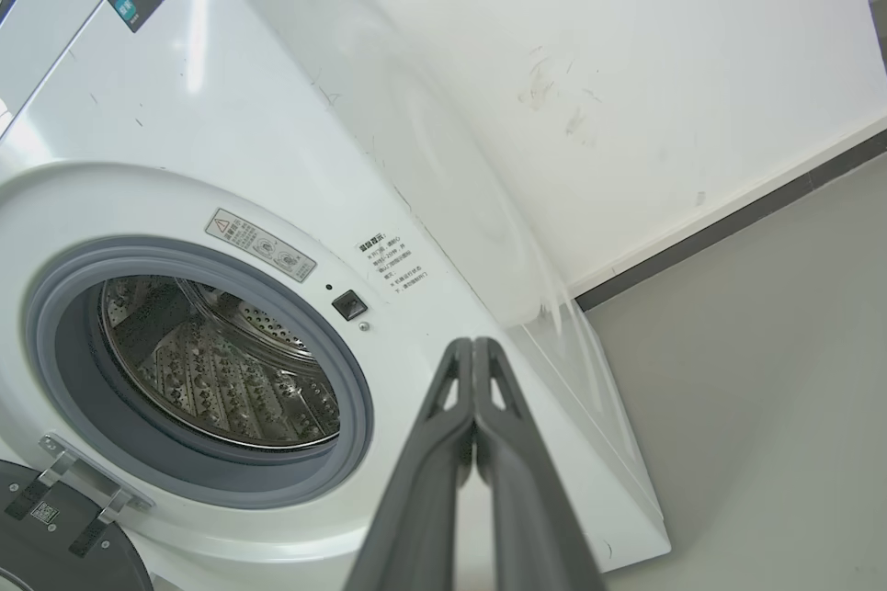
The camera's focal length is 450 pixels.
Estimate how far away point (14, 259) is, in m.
0.374
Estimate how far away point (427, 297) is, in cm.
35.4
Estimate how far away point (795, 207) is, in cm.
88.3
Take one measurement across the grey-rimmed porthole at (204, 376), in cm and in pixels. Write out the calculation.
Physical size ≈ 33.4 cm
Endpoints: (34, 291), (362, 455)
Size in the image = √((362 - 34)² + (455 - 291)²) = 367 px
